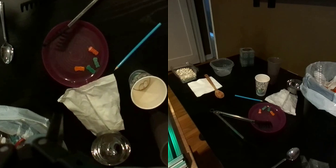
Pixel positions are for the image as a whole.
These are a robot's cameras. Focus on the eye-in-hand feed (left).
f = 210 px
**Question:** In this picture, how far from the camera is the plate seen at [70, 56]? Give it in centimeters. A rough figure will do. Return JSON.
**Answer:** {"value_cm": 61}

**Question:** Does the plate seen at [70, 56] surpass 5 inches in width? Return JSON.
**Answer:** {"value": true}

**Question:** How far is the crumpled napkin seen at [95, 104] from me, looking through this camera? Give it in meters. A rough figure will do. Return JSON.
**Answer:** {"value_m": 0.66}

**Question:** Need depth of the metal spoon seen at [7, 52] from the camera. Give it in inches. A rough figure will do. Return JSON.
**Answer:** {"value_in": 24}

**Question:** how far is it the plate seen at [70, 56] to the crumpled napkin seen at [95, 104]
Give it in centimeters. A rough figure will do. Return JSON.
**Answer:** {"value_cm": 17}

